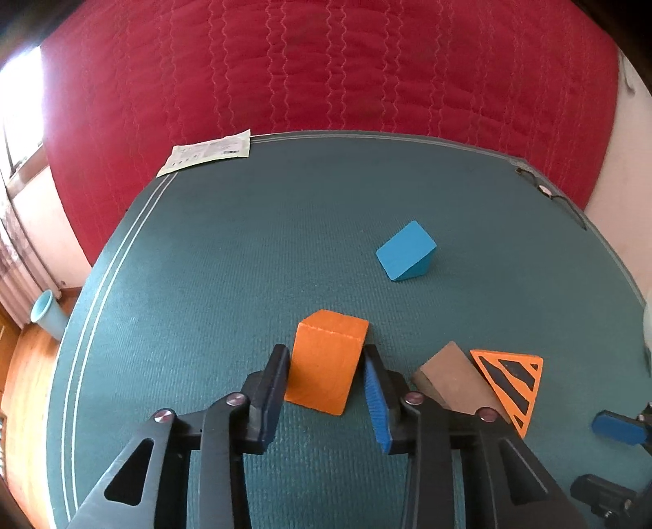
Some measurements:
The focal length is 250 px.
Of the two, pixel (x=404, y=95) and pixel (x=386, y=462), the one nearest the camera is pixel (x=386, y=462).
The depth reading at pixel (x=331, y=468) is 9.4 cm.
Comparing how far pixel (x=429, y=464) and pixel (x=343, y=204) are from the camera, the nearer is pixel (x=429, y=464).
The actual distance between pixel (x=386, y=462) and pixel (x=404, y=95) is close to 51.5 cm.
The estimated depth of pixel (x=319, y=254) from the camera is 18.0 cm.
